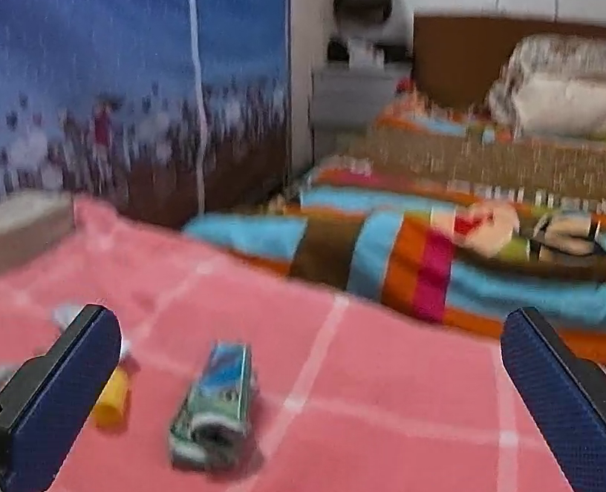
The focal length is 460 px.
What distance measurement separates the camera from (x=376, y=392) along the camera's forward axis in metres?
0.222

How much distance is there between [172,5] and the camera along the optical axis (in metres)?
1.030

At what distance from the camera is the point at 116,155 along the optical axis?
3.204 feet

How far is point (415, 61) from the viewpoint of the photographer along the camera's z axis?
7.204 feet

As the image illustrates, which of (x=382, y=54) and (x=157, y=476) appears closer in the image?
(x=157, y=476)

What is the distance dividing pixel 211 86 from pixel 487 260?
99.9cm

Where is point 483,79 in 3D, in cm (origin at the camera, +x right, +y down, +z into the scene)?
(92.2, -81.6, 207.3)

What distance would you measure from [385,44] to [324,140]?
650 millimetres

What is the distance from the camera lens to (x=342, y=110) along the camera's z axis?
6.817 ft

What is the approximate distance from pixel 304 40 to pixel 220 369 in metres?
2.026

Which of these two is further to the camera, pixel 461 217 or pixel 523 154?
pixel 523 154

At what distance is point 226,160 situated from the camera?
1407mm

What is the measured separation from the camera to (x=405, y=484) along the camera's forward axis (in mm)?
169

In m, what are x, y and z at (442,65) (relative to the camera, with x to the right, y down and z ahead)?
(0.724, -0.911, 2.144)

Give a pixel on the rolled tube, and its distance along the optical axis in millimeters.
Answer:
(220, 404), 187 millimeters

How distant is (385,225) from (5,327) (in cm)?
43.6

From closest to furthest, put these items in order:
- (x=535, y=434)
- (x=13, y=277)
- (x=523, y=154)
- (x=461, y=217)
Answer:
(x=535, y=434) → (x=13, y=277) → (x=461, y=217) → (x=523, y=154)

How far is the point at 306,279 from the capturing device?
1.831 ft
